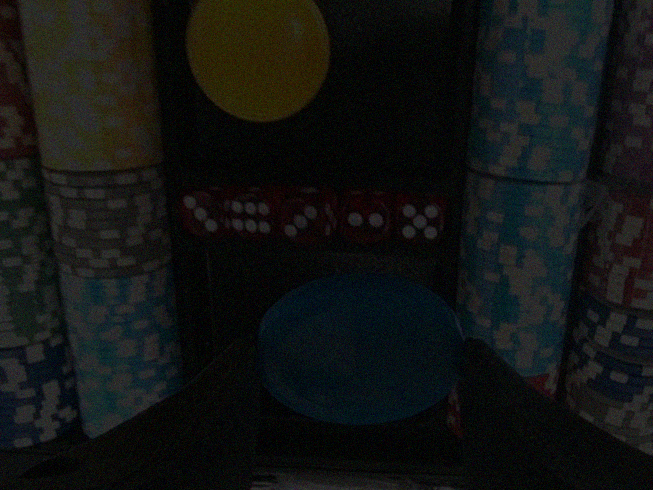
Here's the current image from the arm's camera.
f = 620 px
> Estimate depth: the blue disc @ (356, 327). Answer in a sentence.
The blue disc @ (356, 327) has a depth from the camera of 137 mm.
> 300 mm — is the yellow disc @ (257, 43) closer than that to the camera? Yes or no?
yes
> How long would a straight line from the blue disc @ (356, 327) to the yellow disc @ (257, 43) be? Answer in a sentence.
A straight line from the blue disc @ (356, 327) to the yellow disc @ (257, 43) would be 121 mm long.
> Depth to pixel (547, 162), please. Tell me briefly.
Looking through the camera, pixel (547, 162) is about 185 mm away.
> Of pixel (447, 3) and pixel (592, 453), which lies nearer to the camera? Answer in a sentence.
In the depth comparison of pixel (447, 3) and pixel (592, 453), the closer one is pixel (592, 453).
